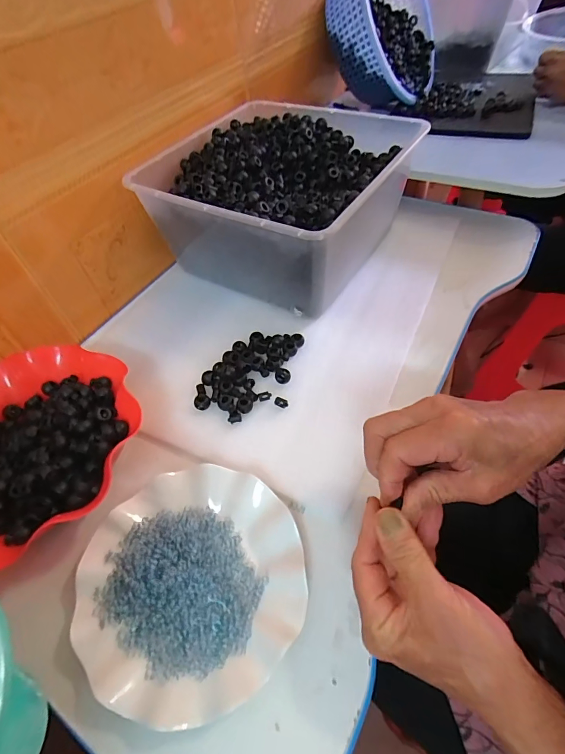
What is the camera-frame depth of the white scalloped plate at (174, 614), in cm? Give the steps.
Opposite edges: (189, 469), (189, 730)
Real size across the view ≈ 21.1 cm
Size in pixels = 730 - 469 = 261 px
Focal length ≈ 380 px
Depth = focal length * real size / size in pixels = 380 * 21.1 / 261 = 30.7 cm
